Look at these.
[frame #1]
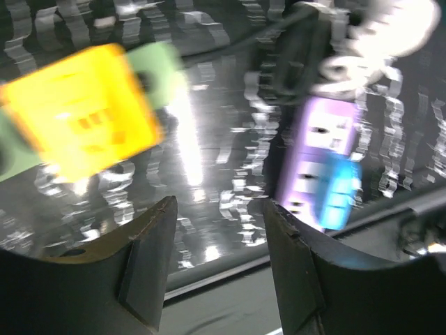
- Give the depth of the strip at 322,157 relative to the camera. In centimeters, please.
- 27.8 centimetres
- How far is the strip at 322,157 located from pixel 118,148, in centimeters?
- 20.3 centimetres
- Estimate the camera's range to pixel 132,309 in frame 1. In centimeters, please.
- 8.0 centimetres
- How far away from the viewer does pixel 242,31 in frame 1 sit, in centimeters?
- 24.6 centimetres
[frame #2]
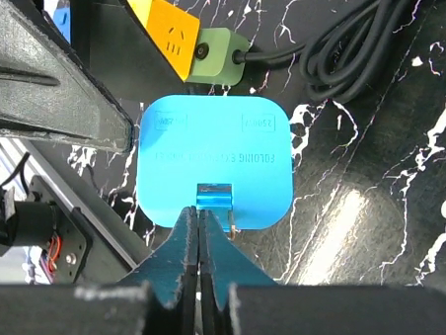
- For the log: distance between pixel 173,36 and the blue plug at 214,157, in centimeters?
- 21.7 centimetres
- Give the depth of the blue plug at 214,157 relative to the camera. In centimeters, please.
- 16.0 centimetres
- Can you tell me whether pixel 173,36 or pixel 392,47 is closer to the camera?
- Pixel 392,47
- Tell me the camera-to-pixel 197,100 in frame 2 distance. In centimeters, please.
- 16.7 centimetres
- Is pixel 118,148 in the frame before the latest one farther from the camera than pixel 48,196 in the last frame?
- Nope
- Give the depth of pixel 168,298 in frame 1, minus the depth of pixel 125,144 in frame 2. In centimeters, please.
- 17.6 centimetres
